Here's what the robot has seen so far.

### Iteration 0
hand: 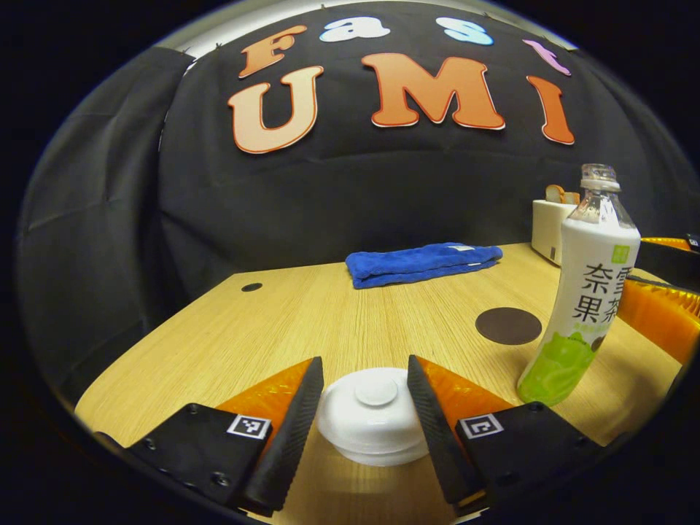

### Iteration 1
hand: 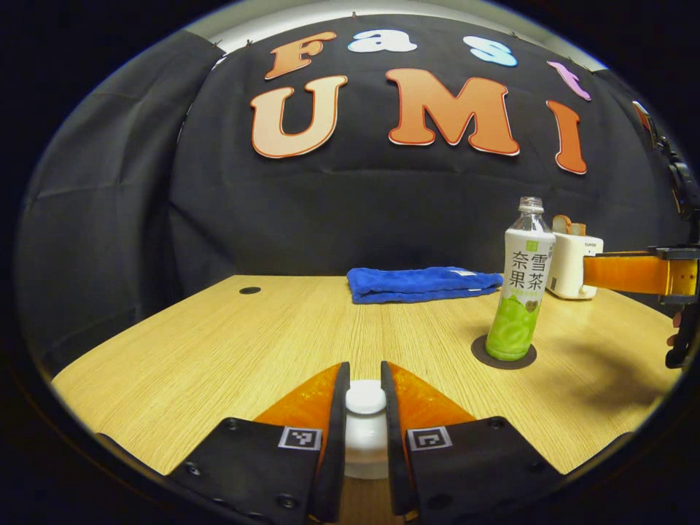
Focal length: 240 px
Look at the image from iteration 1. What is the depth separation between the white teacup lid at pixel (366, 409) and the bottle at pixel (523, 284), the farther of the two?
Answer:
0.105 metres
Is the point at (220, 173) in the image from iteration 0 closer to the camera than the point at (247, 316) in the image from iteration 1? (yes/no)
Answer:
No
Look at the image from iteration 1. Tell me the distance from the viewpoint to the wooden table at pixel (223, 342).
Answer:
0.306 metres
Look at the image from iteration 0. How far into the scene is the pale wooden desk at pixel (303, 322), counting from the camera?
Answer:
0.379 metres
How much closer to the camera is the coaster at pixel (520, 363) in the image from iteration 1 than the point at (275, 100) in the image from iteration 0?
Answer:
0.307 metres
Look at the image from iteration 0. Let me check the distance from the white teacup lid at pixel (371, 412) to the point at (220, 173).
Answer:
0.781 metres
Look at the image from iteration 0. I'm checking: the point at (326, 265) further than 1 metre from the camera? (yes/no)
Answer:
No
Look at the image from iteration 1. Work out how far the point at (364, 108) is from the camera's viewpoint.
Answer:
0.516 metres
